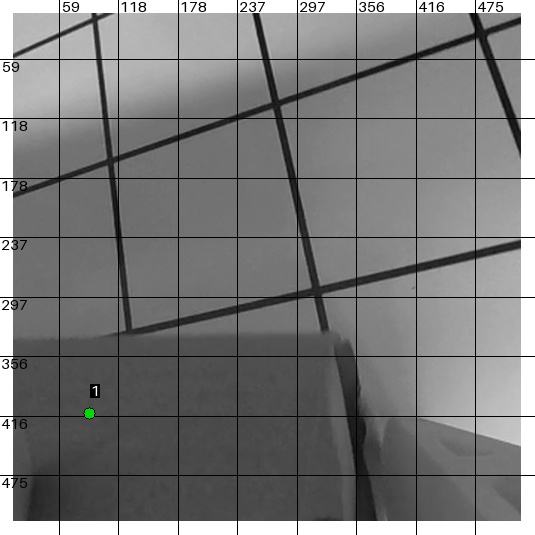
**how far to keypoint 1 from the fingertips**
24mm

